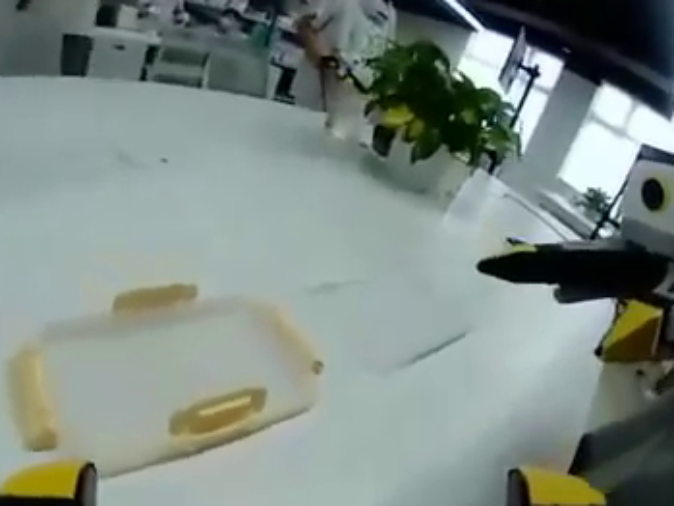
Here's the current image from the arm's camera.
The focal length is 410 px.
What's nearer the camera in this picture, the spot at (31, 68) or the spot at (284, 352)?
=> the spot at (284, 352)
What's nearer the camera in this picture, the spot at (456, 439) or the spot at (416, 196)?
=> the spot at (456, 439)
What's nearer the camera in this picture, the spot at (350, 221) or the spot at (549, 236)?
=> the spot at (350, 221)
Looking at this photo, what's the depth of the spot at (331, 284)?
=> 0.406m
